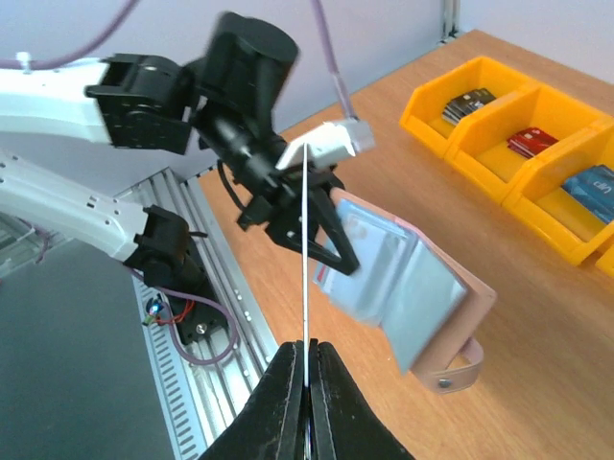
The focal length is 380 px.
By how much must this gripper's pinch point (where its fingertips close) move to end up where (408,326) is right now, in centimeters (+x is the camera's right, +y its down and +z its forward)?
(8.1, 4.4, 20.0)

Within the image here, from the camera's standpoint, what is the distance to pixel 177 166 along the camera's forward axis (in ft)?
2.655

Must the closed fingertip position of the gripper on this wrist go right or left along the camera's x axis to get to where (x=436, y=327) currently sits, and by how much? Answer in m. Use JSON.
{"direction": "right", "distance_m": 0.093}

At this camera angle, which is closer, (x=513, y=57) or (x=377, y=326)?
(x=377, y=326)

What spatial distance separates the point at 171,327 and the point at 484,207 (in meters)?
0.491

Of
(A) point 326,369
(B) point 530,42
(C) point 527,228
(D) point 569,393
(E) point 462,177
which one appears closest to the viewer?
(A) point 326,369

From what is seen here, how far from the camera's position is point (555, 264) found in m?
0.477

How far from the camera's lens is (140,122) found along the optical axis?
31.2 centimetres

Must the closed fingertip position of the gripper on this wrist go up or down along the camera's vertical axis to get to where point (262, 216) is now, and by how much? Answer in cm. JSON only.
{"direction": "up", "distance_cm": 4.3}

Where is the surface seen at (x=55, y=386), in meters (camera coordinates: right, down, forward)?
(-0.367, 0.235, 0.549)

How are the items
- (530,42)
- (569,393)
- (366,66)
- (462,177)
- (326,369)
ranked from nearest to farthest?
1. (326,369)
2. (569,393)
3. (462,177)
4. (530,42)
5. (366,66)

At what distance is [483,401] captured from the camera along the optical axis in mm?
408

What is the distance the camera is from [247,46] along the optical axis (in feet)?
0.933

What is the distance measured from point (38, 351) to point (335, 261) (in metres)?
0.549

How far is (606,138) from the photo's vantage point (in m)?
0.500

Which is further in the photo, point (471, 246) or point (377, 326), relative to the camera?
point (471, 246)

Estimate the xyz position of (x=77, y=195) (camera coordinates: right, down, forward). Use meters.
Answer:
(-0.261, -0.037, 0.429)

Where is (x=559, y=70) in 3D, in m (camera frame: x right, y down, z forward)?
(0.473, -0.291, 0.691)

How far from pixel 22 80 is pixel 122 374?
402 millimetres

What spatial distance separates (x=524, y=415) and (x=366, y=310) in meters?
0.224

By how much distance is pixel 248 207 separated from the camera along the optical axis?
32.3cm

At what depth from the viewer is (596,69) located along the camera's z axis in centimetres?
65.2

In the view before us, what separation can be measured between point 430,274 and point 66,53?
62.2cm

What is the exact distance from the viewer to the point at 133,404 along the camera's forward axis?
1.649 feet

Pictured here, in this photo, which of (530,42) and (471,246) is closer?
(471,246)

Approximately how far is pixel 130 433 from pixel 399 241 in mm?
431

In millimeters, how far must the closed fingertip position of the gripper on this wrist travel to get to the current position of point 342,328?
419
